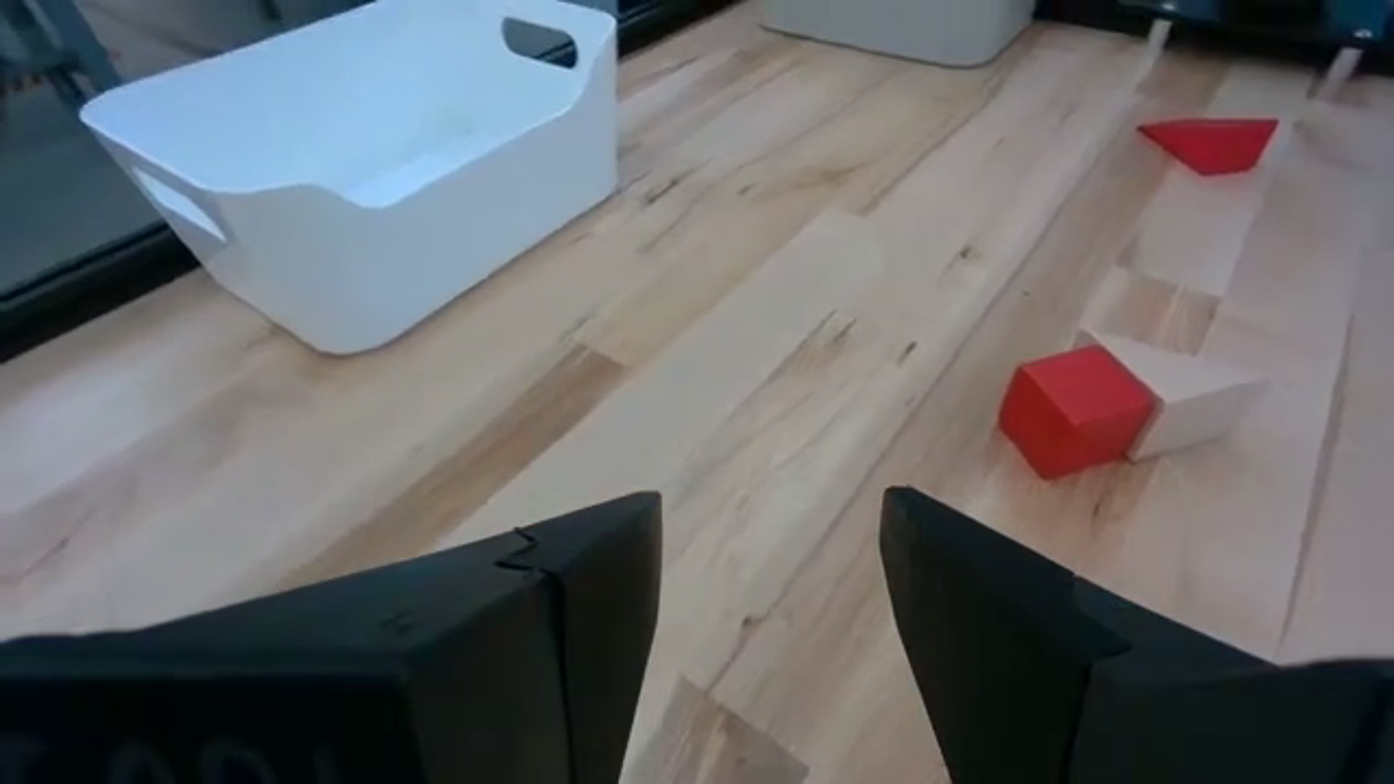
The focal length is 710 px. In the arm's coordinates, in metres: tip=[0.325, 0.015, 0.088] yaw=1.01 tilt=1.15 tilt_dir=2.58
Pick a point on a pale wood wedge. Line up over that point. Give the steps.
Pale wood wedge: at (1183, 393)
Spot straight below the gripper: (745, 757)
Gap right in the picture ≈ 0.140 m
Gap up in the picture ≈ 0.095 m
Picture right, in the arm's axes = (cos(yaw), sin(yaw)) = (cos(1.01), sin(1.01)) = (0.532, 0.847)
Picture up, in the arm's axes = (-sin(yaw), cos(yaw)) = (-0.847, 0.532)
Move = gap right × picture right + gap up × picture up = 0.140 × (0.532, 0.847) + 0.095 × (-0.847, 0.532) = (-0.006, 0.169) m
New position = tip + move = (0.325, 0.015) + (-0.006, 0.169) = (0.319, 0.184) m
Length of the move = √((-0.006)² + 0.169²) = 0.169 m
Lined up to begin with (within 0.02 m)? 0.169 ≥ 0.02, so no
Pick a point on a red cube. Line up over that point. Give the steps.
Red cube: at (1072, 408)
Spot straight below the gripper: (745, 757)
Gap right in the picture ≈ 0.104 m
Gap up in the picture ≈ 0.090 m
Picture right, in the arm's axes = (cos(yaw), sin(yaw)) = (cos(1.01), sin(1.01)) = (0.532, 0.847)
Picture up, in the arm's axes = (-sin(yaw), cos(yaw)) = (-0.847, 0.532)
Move = gap right × picture right + gap up × picture up = 0.104 × (0.532, 0.847) + 0.090 × (-0.847, 0.532) = (-0.021, 0.136) m
New position = tip + move = (0.325, 0.015) + (-0.021, 0.136) = (0.304, 0.151) m
Length of the move = √((-0.021)² + 0.136²) = 0.138 m
Lined up to begin with (within 0.02 m)? 0.138 ≥ 0.02, so no
